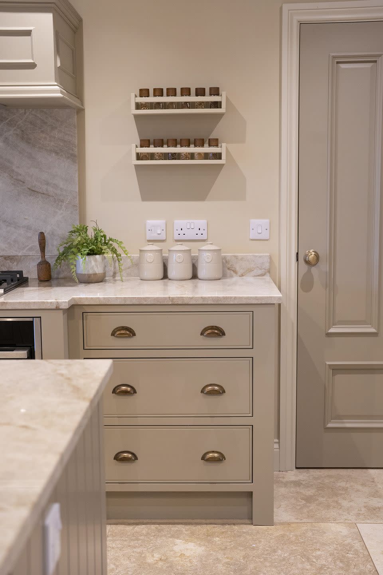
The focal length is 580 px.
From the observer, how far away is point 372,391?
2922 millimetres

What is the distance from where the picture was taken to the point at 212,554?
87.7 inches

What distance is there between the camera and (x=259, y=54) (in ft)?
9.09

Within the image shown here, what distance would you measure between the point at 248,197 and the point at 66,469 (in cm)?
199

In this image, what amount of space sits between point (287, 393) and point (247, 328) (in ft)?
2.33

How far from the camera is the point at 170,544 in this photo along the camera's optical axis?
7.54ft

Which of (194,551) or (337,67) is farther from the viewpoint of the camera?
(337,67)

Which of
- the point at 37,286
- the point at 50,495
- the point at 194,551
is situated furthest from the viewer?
the point at 37,286

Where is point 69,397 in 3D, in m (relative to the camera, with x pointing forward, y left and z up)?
(1.18, 0.25, -0.22)

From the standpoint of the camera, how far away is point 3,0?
2373mm

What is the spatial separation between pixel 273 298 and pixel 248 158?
2.78 ft

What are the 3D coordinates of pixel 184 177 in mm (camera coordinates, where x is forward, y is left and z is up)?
(2855, 36, 540)

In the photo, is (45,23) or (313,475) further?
(313,475)

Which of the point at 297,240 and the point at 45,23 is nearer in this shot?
the point at 45,23

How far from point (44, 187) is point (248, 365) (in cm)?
135

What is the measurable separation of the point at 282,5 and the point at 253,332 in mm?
1541

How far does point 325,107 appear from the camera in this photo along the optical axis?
9.06ft

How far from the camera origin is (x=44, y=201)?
9.43ft

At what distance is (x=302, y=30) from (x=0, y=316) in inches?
74.2

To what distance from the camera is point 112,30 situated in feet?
9.11

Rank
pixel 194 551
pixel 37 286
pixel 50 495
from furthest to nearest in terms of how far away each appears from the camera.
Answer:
pixel 37 286
pixel 194 551
pixel 50 495

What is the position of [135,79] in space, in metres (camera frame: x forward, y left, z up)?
(2.81, 0.27, 1.01)

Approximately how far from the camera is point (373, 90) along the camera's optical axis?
9.03ft
